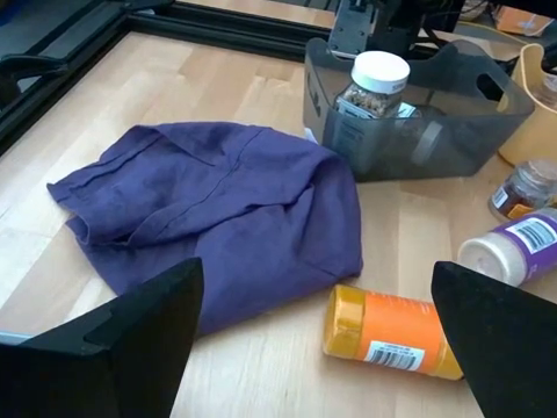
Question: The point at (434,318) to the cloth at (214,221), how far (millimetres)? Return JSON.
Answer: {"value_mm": 178}

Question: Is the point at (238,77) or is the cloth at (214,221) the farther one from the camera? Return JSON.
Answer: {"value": "point at (238,77)"}

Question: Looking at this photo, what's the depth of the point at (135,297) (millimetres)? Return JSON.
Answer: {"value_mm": 79}

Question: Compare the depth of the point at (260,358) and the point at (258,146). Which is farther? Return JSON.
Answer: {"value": "point at (258,146)"}

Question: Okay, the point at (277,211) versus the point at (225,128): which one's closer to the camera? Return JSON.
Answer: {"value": "point at (277,211)"}

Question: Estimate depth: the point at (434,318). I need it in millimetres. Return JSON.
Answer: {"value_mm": 240}

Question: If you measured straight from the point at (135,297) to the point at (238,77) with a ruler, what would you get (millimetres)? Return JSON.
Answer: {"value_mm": 438}

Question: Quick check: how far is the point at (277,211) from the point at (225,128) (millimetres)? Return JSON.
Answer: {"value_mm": 109}

